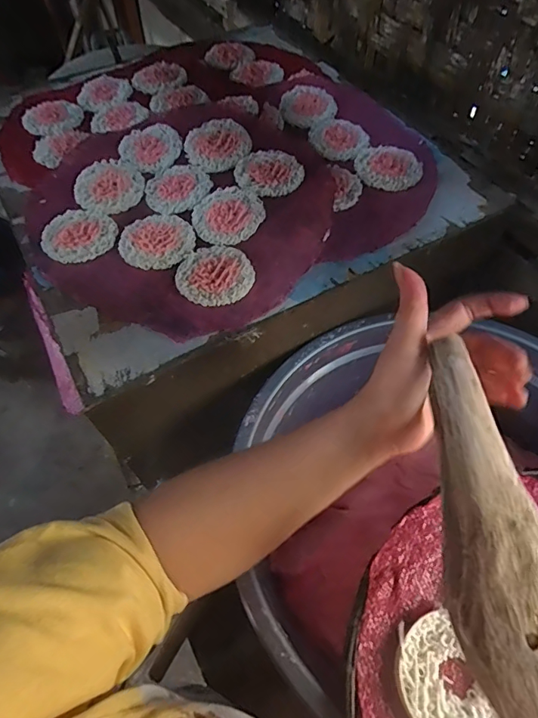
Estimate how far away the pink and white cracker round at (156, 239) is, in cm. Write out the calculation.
Edge pixels: (118, 243), (195, 243)
Real size ≈ 8.6 cm
Size in pixels = 195 − 118 = 77 px
Focal length ≈ 450 px
Depth = focal length × real size / size in pixels = 450 × 8.6 / 77 = 50.3 cm
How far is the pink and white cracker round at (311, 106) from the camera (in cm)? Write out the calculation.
Edge pixels: (279, 106), (337, 106)
Real size ≈ 8.2 cm
Size in pixels = 337 − 279 = 58 px
Depth = focal length × real size / size in pixels = 450 × 8.2 / 58 = 63.6 cm
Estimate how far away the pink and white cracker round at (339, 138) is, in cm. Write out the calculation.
Edge pixels: (309, 140), (369, 140)
Real size ≈ 8.0 cm
Size in pixels = 369 − 309 = 60 px
Depth = focal length × real size / size in pixels = 450 × 8.0 / 60 = 60.0 cm
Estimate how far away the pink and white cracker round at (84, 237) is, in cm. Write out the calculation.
Edge pixels: (41, 236), (117, 236)
Real size ≈ 8.5 cm
Size in pixels = 117 − 41 = 76 px
Depth = focal length × real size / size in pixels = 450 × 8.5 / 76 = 50.3 cm
